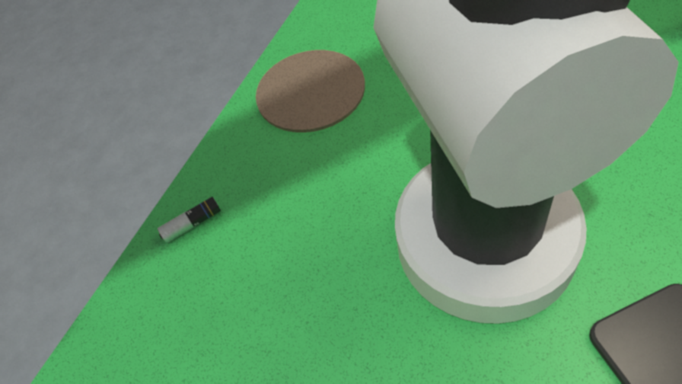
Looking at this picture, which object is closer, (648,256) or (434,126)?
(434,126)

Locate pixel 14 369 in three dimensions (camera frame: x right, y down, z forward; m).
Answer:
(-0.657, 0.356, 1.126)

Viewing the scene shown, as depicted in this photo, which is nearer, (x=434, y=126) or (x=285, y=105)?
(x=434, y=126)

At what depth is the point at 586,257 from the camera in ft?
1.285

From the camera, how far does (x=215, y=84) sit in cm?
152.4

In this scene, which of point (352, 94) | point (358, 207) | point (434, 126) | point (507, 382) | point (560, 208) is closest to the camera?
point (434, 126)

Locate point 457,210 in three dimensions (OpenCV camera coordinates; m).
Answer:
(0.068, 0.011, 0.325)

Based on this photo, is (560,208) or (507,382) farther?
(560,208)

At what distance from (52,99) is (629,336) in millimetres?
1631

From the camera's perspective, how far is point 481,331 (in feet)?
1.223

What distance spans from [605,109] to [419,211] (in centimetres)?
17.6

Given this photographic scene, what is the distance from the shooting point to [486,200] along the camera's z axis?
0.256 m

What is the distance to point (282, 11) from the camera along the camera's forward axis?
5.473 feet

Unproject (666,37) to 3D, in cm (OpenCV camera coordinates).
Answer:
(29.0, -13.8, 50.0)

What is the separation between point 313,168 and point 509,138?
0.265 metres

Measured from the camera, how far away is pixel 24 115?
1.568 m

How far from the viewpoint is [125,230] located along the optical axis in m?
1.285

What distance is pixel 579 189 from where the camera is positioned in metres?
0.424

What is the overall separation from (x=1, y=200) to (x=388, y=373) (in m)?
1.356

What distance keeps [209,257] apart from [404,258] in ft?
0.514

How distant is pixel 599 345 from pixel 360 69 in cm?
31.1

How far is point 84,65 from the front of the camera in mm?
1659

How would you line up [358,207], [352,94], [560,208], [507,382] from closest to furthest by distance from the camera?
[507,382], [560,208], [358,207], [352,94]
